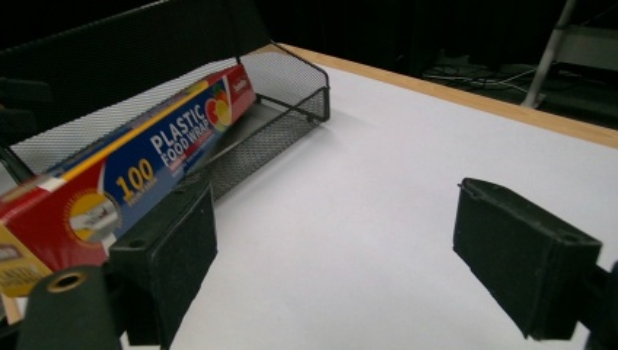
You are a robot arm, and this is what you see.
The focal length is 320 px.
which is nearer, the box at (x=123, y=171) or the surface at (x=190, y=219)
surface at (x=190, y=219)
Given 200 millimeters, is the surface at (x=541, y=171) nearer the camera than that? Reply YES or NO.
NO
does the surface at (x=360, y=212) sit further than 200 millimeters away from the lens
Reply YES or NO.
YES
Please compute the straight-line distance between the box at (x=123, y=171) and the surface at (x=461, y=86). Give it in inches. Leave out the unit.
76.7
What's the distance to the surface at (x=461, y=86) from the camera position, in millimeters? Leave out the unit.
1810
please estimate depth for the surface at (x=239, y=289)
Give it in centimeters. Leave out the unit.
26.0
